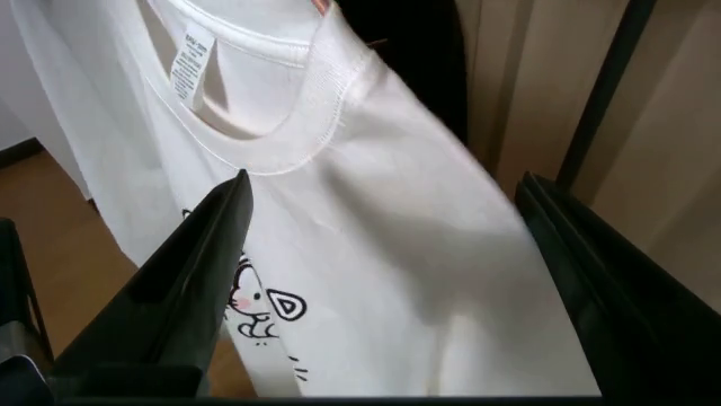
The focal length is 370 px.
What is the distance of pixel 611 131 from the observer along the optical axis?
577mm

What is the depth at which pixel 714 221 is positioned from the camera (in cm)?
54.6

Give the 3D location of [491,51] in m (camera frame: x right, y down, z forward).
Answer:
(0.251, -0.293, 0.675)

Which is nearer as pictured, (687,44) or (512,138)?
(687,44)

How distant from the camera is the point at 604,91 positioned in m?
0.335

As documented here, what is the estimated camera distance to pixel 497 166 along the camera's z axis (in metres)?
0.836

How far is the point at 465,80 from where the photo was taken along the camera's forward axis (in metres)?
0.744

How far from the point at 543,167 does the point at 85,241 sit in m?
1.818

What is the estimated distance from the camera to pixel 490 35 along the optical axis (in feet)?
2.157

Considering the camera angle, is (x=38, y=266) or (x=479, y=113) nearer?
(x=479, y=113)

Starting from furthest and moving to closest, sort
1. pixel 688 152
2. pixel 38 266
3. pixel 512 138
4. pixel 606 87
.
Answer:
pixel 38 266 → pixel 512 138 → pixel 688 152 → pixel 606 87

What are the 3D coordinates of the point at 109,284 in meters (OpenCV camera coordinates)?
(-0.993, 0.309, 1.429)

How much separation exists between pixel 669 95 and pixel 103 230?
6.437ft

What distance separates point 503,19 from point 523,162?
29.4 centimetres

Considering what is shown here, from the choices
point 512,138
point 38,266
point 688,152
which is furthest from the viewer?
point 38,266

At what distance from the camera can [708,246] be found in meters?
0.579

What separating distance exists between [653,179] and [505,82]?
0.985 ft

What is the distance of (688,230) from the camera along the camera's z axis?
58.5 centimetres

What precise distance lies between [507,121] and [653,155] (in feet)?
0.854

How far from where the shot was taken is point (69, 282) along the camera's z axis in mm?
1442

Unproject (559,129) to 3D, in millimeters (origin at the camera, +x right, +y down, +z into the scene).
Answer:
(376, -146, 672)

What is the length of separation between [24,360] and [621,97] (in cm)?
82.1

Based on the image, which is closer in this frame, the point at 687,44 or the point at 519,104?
the point at 687,44
